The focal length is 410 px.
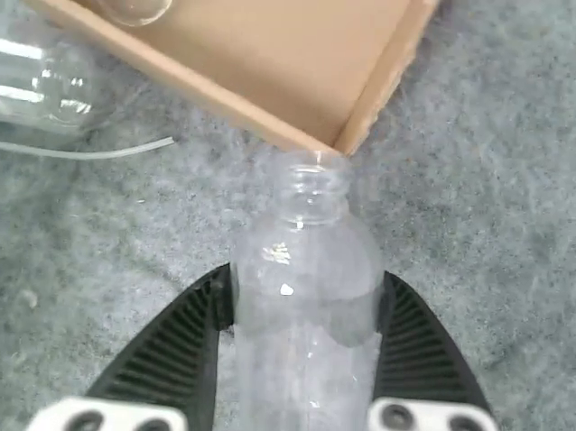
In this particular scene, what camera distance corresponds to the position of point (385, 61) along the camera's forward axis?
0.182 m

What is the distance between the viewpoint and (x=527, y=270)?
8.20 inches

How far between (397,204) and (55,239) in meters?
0.170

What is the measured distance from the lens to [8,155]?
0.200m

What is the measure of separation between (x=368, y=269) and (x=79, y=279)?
0.150 m

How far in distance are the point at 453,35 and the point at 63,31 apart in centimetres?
19.2

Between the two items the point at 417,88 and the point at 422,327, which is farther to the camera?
the point at 417,88

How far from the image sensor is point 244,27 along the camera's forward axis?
19.9cm

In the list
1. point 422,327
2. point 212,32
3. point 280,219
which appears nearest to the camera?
point 422,327

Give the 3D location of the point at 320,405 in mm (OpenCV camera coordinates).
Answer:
(10, 60, 128)

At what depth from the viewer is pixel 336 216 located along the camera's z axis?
0.124 meters

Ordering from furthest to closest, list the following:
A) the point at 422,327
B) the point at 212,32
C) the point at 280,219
1. the point at 212,32
2. the point at 280,219
3. the point at 422,327

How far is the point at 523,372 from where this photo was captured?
0.210 m

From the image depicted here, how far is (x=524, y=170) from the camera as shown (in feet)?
0.678

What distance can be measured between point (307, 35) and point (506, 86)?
104mm

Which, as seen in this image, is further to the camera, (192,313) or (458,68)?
(458,68)

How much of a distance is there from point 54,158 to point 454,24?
20.9 centimetres

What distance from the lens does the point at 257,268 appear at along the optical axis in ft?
0.396

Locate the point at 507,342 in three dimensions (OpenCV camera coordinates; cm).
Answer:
(11.4, 6.6, 21.0)

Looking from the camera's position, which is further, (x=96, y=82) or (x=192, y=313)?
(x=96, y=82)

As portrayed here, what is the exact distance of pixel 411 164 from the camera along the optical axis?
0.675 ft

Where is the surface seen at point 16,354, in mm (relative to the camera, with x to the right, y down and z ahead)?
(-134, 69, 204)

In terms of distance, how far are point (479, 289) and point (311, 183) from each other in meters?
0.137
